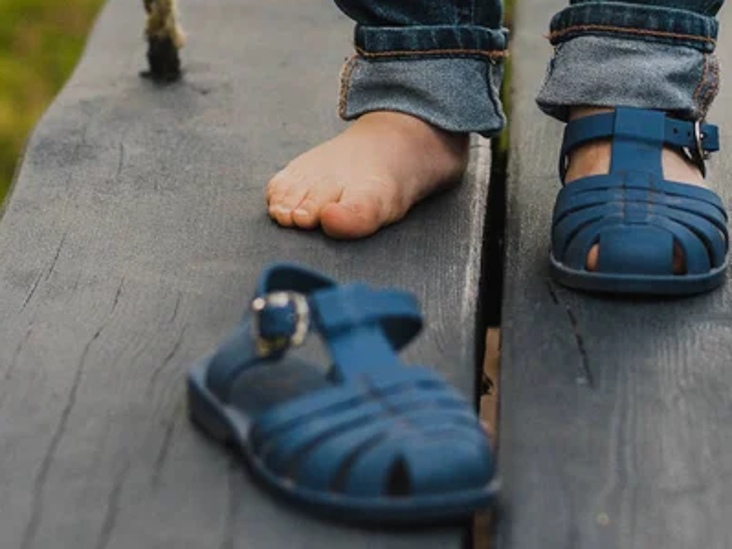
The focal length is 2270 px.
<question>How much jaw opening does the sandal ankle strap at pixel [641, 131] require? Reply in plain English.</question>
<answer>Roughly 1.2 cm.</answer>
<question>Longest visible extent of the rolled jeans cuff at pixel [632, 59]? Reply in plain English.</question>
<answer>About 6.6 cm, I think.</answer>
<question>Which is at a greater distance from the camera, the rolled jeans cuff at pixel [632, 59] or the empty blue sandal at pixel [342, 408]? Reply in plain English.</question>
<answer>The rolled jeans cuff sits farther back.</answer>
